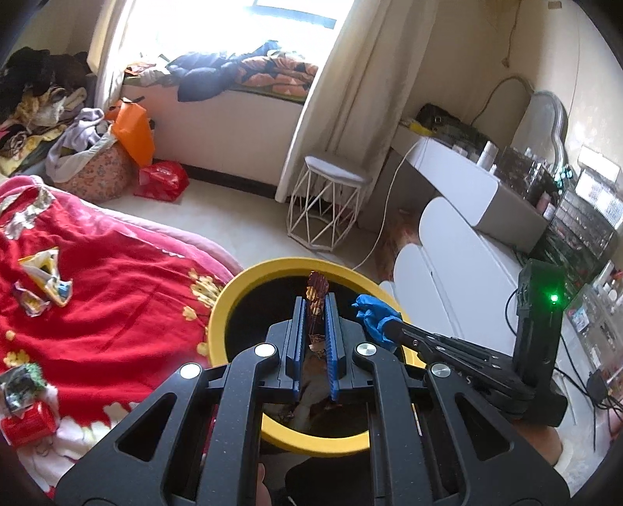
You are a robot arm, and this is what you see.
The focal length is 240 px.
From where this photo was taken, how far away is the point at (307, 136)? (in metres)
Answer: Estimated at 1.127m.
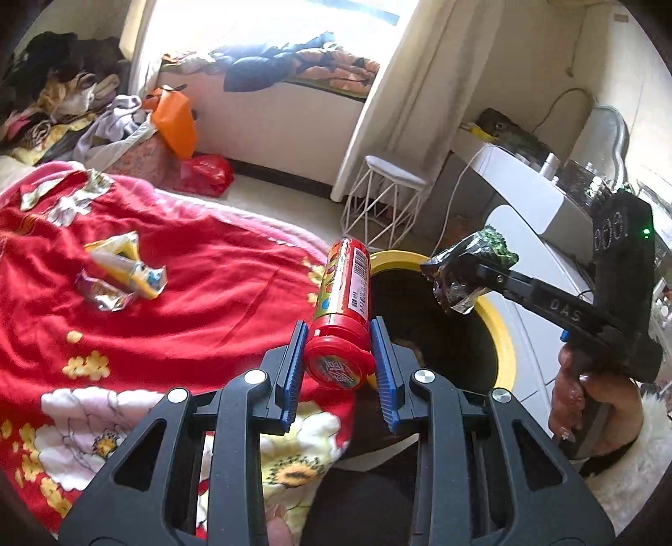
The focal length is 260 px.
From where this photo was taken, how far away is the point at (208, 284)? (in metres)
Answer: Estimated at 0.266m.
